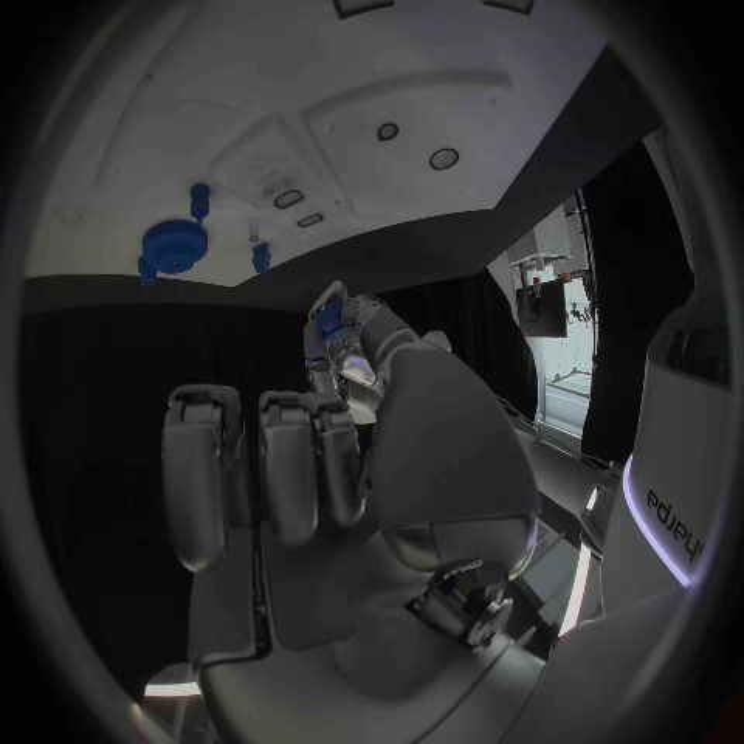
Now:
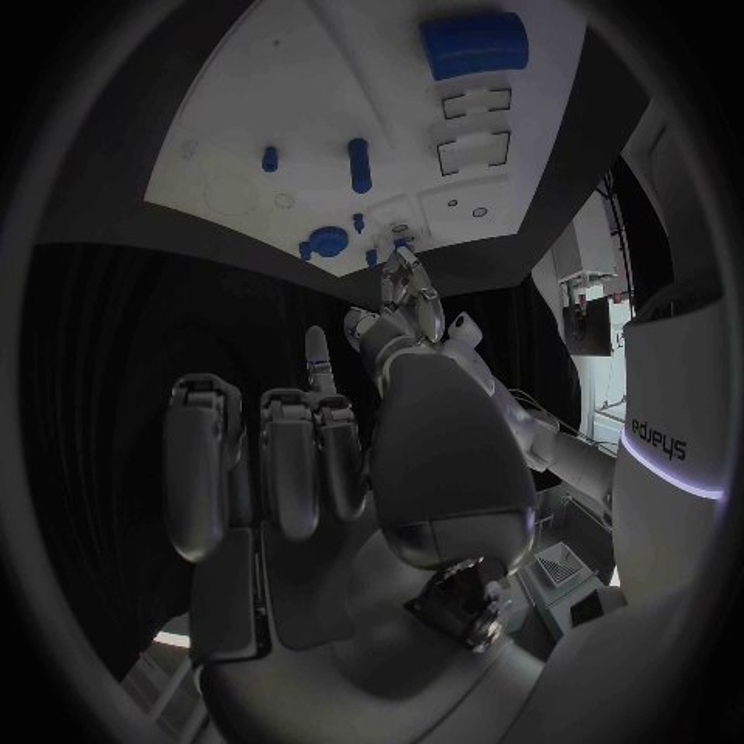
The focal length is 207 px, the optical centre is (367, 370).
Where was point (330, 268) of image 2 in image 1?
[215, 280]
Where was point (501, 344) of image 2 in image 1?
[453, 334]
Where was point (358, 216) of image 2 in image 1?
[200, 189]
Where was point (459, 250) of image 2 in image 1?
[404, 232]
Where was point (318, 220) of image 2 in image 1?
[145, 217]
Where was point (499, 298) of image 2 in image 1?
[450, 284]
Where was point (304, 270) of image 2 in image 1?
[181, 287]
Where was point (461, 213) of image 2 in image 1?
[406, 157]
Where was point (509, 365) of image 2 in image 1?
[462, 355]
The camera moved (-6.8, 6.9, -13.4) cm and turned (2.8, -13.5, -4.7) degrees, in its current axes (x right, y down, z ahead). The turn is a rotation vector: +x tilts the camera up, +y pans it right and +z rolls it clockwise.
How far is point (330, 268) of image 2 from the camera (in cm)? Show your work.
Match in image 1: (215, 280)
Lens distortion: too large to triangulate
Depth by eye ≈ 42.2 cm
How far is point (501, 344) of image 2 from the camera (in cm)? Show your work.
Match in image 1: (453, 334)
Lens distortion: too large to triangulate
Depth by eye ≈ 119.1 cm
